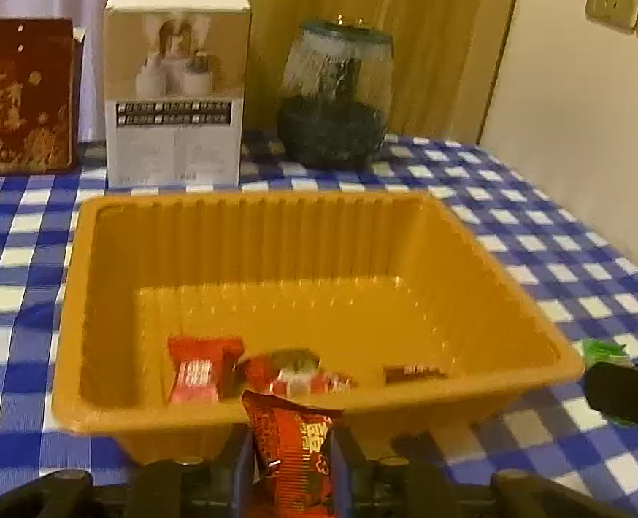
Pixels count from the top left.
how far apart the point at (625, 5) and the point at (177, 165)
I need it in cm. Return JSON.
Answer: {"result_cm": 55.0}
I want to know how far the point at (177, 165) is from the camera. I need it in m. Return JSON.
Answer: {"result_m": 0.529}
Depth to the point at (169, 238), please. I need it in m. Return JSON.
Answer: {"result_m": 0.383}
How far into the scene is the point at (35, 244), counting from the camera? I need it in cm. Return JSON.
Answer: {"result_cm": 41.0}
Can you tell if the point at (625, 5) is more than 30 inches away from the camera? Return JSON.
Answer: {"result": false}
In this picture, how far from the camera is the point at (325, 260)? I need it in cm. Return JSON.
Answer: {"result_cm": 42.6}
